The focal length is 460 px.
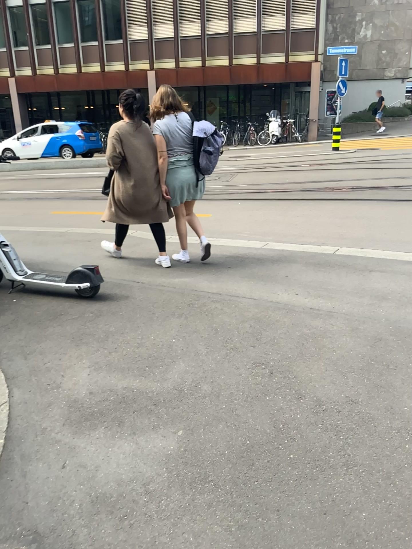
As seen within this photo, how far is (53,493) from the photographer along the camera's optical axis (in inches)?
71.9

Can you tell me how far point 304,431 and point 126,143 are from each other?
10.3 feet

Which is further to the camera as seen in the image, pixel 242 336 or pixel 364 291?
pixel 364 291

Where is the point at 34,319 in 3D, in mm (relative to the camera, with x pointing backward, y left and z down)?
(-3445, 1286, 385)

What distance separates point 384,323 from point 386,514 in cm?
159

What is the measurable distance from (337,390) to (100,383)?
128 centimetres

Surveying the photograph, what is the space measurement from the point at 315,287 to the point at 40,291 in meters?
2.35

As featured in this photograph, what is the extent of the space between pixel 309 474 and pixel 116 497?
30.6 inches

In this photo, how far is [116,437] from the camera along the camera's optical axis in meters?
2.12

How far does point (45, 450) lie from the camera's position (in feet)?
6.76

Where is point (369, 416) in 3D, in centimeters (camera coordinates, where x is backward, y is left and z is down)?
(-218, -78, 70)

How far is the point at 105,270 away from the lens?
14.7 feet

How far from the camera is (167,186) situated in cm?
431

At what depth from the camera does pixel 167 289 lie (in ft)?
12.7

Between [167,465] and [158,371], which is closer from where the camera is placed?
[167,465]

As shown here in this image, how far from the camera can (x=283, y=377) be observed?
2.54 m

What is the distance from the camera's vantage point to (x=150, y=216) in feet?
14.4

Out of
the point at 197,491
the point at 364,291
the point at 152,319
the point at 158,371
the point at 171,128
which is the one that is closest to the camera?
the point at 197,491

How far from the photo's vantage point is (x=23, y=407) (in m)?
2.36

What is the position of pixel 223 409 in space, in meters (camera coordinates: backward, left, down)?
(-2.29, -0.09, 0.71)

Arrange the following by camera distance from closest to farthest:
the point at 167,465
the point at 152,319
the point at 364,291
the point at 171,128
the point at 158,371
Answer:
the point at 167,465
the point at 158,371
the point at 152,319
the point at 364,291
the point at 171,128

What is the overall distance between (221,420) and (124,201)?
2.71m
